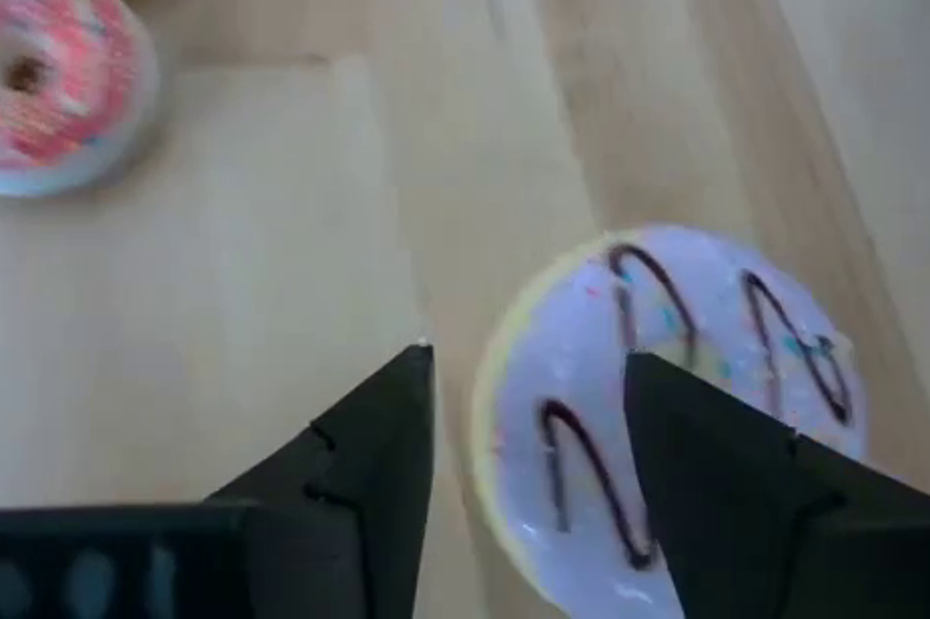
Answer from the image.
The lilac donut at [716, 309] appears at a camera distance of 12.8 centimetres.
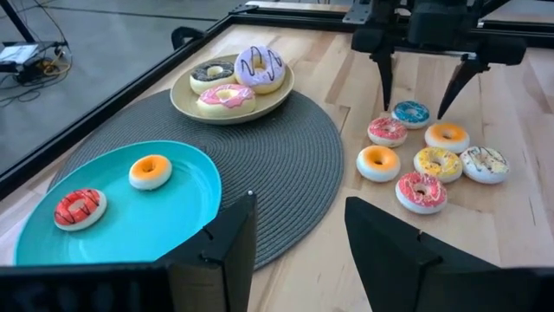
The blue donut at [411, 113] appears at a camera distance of 37.6 centimetres.
